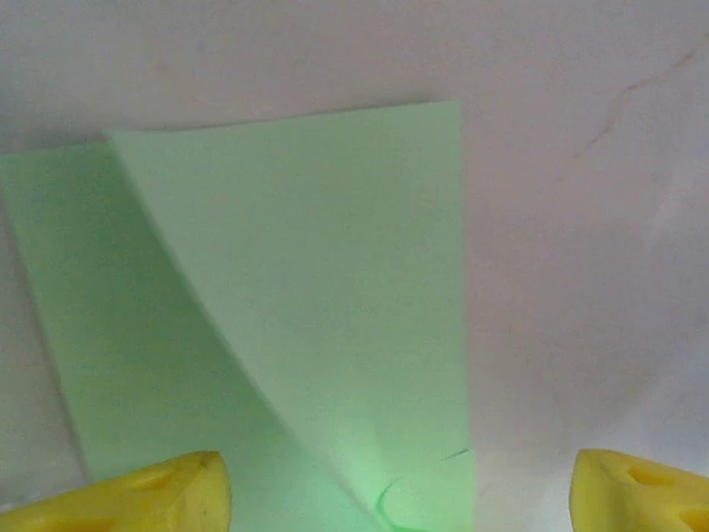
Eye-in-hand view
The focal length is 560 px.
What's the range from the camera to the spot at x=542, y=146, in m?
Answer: 0.168
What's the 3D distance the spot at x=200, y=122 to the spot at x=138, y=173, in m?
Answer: 0.015
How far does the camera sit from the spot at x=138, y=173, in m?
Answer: 0.102
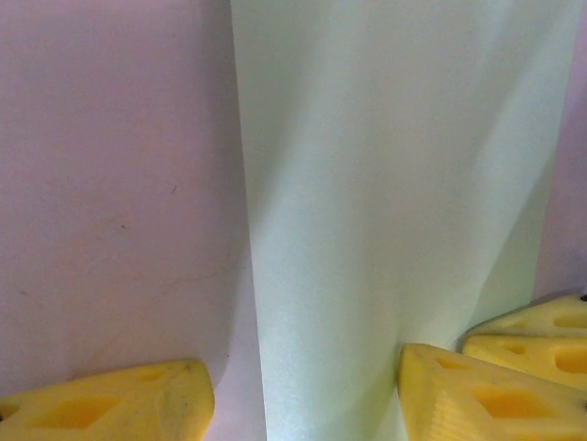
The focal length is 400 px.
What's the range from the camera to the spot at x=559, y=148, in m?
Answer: 0.109
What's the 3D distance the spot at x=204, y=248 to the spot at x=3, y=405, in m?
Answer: 0.042
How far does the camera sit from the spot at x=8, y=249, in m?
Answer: 0.067
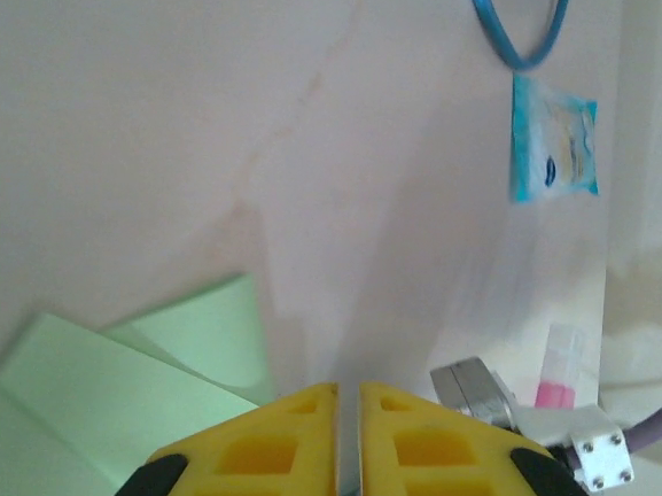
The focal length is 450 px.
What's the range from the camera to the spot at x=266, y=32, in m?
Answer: 0.164
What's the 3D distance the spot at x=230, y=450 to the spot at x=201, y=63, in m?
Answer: 0.124
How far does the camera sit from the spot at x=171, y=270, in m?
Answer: 0.148
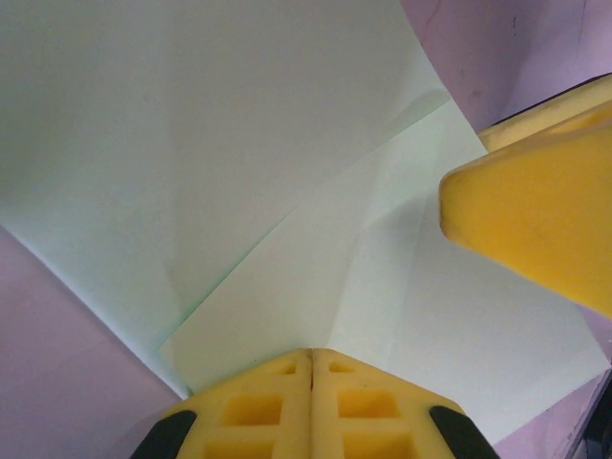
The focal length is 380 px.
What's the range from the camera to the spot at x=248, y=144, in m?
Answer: 0.078
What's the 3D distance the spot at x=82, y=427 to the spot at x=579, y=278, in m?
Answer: 0.090
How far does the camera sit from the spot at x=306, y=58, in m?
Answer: 0.085
